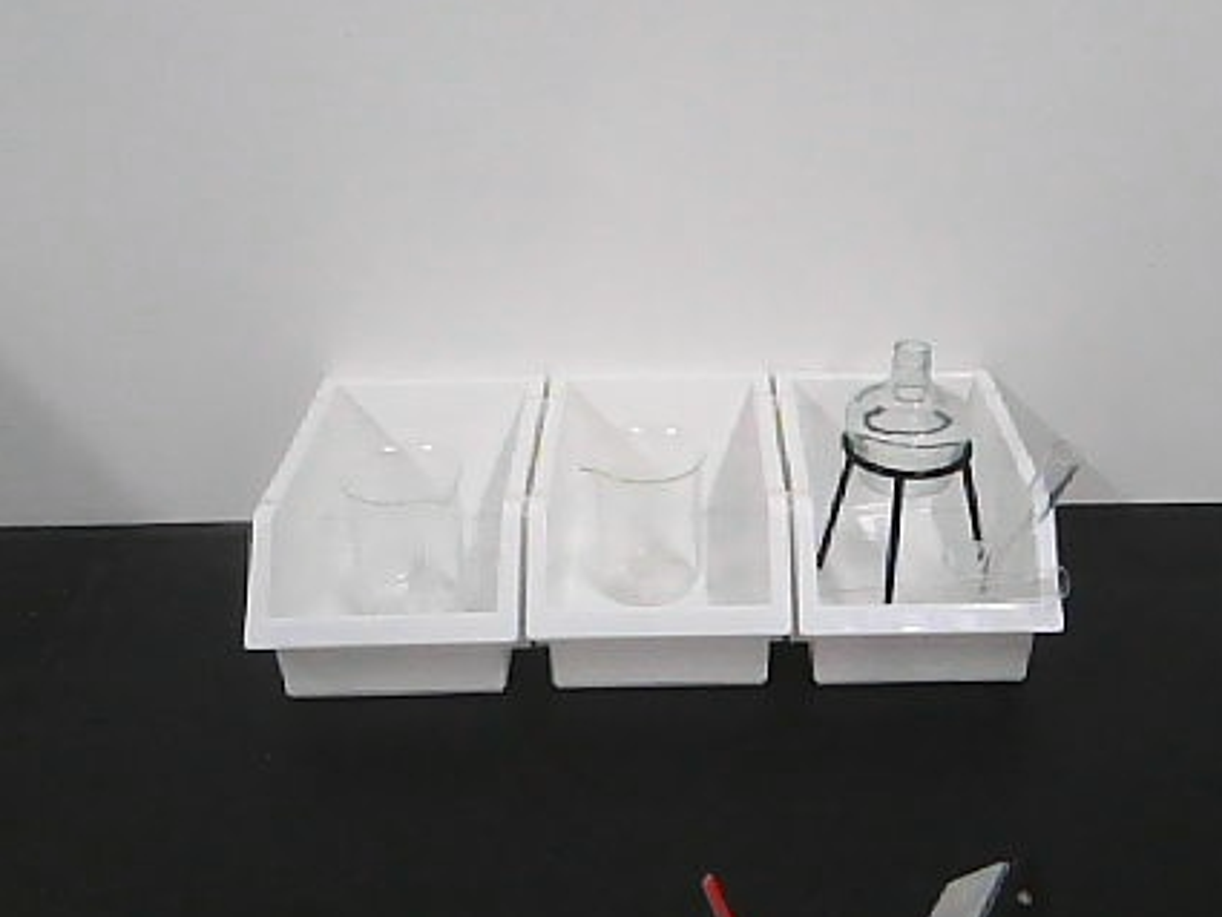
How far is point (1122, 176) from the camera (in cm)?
95.3
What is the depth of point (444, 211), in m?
0.943
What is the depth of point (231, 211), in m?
0.945
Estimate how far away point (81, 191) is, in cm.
93.9
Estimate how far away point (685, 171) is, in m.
0.944
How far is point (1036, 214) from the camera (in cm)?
96.0
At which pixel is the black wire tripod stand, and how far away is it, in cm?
(895, 501), 101.9 cm
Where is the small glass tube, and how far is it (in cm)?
(1042, 507), 83.6 cm
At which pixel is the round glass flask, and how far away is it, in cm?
(912, 421), 89.2 cm
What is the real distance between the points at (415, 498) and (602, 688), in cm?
23.7
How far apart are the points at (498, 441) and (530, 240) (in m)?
0.147
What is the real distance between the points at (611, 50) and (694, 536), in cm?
33.4
